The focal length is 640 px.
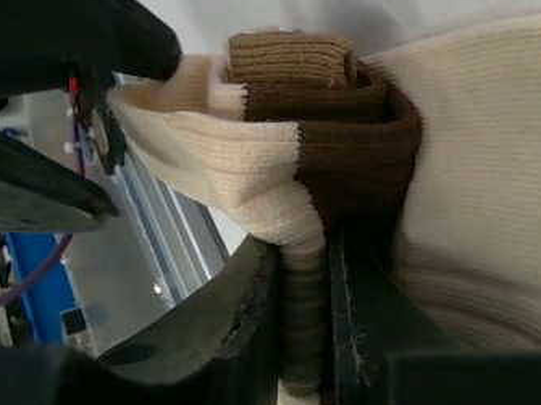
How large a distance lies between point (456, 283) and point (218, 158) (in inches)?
2.02

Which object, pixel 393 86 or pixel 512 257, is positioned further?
pixel 393 86

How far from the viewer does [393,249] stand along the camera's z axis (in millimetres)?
137

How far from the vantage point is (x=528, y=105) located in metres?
0.095

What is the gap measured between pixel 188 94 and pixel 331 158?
0.040m

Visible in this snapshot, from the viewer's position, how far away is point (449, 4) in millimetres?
109

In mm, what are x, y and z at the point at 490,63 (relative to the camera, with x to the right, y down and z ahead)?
(36, -23, 100)

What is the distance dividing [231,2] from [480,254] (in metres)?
0.114

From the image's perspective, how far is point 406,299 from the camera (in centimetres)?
9.2

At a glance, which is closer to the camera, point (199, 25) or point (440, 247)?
point (440, 247)

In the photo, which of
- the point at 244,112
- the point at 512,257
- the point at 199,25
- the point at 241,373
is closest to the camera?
the point at 241,373

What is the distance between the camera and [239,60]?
0.432ft

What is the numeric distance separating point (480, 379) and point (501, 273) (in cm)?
8.2

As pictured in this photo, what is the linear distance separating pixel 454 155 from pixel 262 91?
0.129 feet

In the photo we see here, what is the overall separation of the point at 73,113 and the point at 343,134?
15.36 inches

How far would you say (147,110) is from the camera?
0.470 ft

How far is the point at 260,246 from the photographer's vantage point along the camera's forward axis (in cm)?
12.2

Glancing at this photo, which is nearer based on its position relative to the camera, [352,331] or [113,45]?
[352,331]

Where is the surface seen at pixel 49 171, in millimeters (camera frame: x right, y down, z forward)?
(-41, -6, 125)

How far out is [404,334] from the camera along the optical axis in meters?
0.080

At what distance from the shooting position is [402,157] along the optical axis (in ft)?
0.410

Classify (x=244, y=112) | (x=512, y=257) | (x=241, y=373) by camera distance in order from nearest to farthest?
(x=241, y=373) → (x=512, y=257) → (x=244, y=112)

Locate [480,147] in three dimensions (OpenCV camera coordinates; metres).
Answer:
(0.036, -0.009, 0.107)
